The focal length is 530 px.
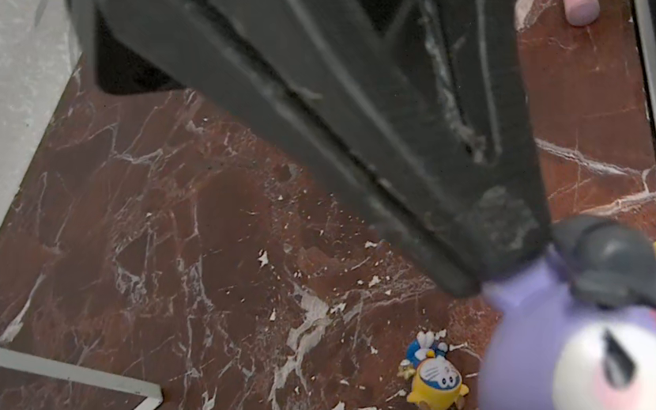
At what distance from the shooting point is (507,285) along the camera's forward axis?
0.249 feet

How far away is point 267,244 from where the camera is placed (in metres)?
0.470

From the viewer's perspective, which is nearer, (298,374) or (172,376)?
(298,374)

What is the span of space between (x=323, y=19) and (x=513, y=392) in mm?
53

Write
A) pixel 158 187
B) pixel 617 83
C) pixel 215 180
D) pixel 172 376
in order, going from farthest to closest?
1. pixel 158 187
2. pixel 215 180
3. pixel 172 376
4. pixel 617 83

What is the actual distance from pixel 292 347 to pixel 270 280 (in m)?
0.060

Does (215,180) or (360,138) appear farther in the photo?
(215,180)

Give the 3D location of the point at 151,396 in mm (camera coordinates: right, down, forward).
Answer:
(-122, 132, 453)

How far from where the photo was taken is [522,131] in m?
0.083

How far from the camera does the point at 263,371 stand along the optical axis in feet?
1.366

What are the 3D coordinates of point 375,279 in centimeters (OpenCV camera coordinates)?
(3.6, 4.9, 39.1)

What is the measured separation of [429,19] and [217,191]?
44.8cm

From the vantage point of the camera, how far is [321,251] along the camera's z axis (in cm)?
43.3

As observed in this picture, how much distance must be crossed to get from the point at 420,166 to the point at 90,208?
24.44 inches

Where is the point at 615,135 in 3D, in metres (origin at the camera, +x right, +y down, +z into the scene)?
(0.191, -0.043, 0.321)

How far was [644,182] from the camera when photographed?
0.974 ft

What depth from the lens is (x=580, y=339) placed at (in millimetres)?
60

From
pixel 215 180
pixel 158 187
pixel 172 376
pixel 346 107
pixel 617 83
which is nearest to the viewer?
pixel 346 107

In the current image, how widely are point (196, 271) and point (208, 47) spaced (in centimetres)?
43.1

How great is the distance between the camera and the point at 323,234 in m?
0.439

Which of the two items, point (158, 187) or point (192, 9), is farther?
point (158, 187)

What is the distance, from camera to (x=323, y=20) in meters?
0.074

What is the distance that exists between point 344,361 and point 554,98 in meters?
0.229
